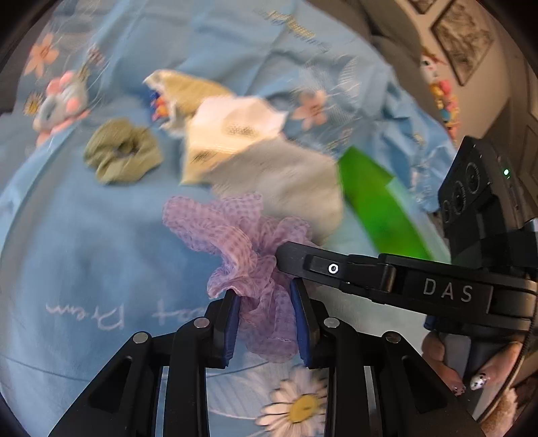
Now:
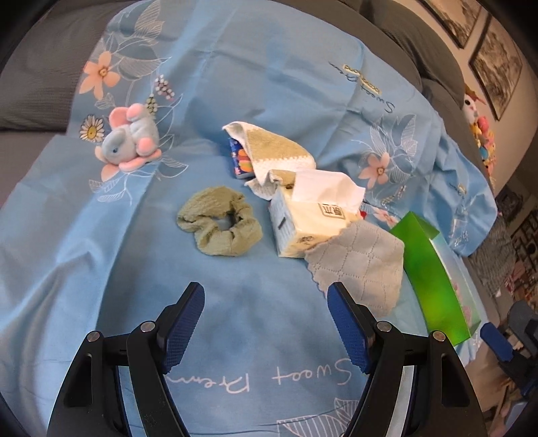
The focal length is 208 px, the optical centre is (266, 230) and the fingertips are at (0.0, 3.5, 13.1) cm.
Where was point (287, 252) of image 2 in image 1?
[188, 175]
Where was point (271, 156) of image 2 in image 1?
[188, 97]
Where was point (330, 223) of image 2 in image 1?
[235, 140]
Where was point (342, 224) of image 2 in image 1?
[251, 141]
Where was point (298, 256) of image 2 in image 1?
[201, 181]
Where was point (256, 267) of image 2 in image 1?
[149, 190]
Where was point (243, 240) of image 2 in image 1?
[136, 164]
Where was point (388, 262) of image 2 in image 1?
[316, 183]
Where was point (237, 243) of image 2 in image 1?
[129, 166]
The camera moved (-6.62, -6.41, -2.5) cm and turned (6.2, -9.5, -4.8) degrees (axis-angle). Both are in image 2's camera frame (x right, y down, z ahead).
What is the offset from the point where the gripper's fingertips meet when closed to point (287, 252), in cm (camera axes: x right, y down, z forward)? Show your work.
In image 1: (188, 175)
Lens distortion: too large to triangulate
Estimated depth: about 23.7 cm
Right of the camera = (x - centre x) * depth / focal length = (287 - 266) * 23.7 / 208 = 2.4 cm
Down from the camera = (y - centre y) * depth / focal length = (252 - 230) * 23.7 / 208 = 2.5 cm
Offset = (right, down, depth) - fingertips = (2.4, 2.5, 23.7) - (0.0, 3.5, 13.1) = (2.4, -1.0, 10.6) cm
Would the fingertips close on that exact spot? no
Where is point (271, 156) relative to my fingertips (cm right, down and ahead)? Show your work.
In image 1: (188, 97)
Lens distortion: too large to triangulate
Estimated depth: about 31.7 cm
Right of the camera: about 0.8 cm
Down from the camera: about -11.8 cm
Offset = (right, down, depth) - fingertips = (0.8, -11.8, 31.7) - (0.0, 3.5, 13.1) = (0.8, -15.3, 18.6) cm
Would the fingertips close on that exact spot? no
